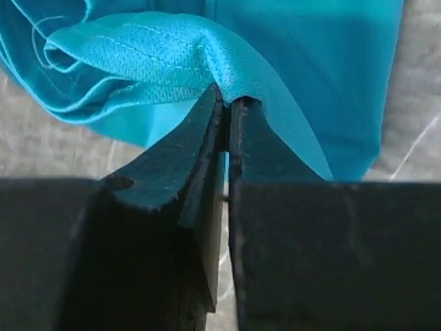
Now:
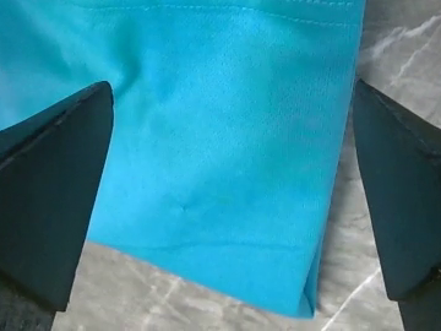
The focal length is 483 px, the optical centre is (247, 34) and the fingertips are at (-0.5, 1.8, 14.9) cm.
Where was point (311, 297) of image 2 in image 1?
[376, 145]
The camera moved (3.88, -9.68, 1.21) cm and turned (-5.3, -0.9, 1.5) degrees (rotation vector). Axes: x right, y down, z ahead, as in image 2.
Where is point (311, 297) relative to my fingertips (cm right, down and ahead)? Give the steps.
Same point in image 1: (376, 145)
Lens distortion: small
Without the rotation = (376, 145) rotated by (5.3, 0.9, -1.5) degrees = (384, 96)
Parallax in y = 96 - 297 = -201 px
Pixels from centre = 96 - 34 = 62 px
Depth = (focal length * move down - pixels from centre * move ahead) / parallax = (483 * (-9.68) - 62 * 1.21) / (-201) = (-4675.44 - 75.02) / (-201) = -4750.46 / (-201) = 23.6 cm
Right of the camera = (x - centre x) * depth / focal length = (311 - 247) * 23.6 / 483 = 3.1 cm
Down from the camera = (y - centre y) * depth / focal length = (297 - 34) * 23.6 / 483 = 12.9 cm
From the fingertips = (right, down, depth) - fingertips = (3.1, 12.9, 23.6) - (-0.5, 1.8, 14.9) = (3.6, 11.1, 8.7) cm
Between the fingers? no
